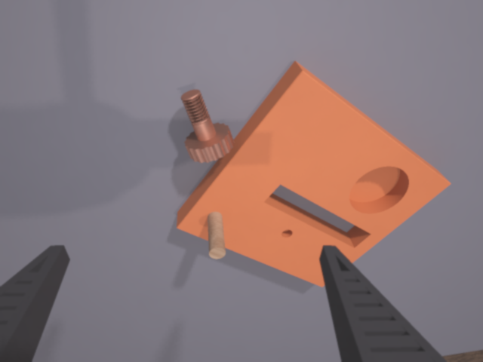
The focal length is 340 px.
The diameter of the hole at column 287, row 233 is 8 mm.
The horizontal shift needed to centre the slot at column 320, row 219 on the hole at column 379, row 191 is 46 mm.
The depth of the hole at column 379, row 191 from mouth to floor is 13 mm.
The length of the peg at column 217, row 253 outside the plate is 33 mm.
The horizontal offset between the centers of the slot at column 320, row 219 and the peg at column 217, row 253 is 79 mm.
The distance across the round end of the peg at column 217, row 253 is 10 mm.
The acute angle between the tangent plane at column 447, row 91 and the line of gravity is 90 degrees.
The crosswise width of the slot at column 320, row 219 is 18 mm.
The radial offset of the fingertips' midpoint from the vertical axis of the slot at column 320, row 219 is 117 mm.
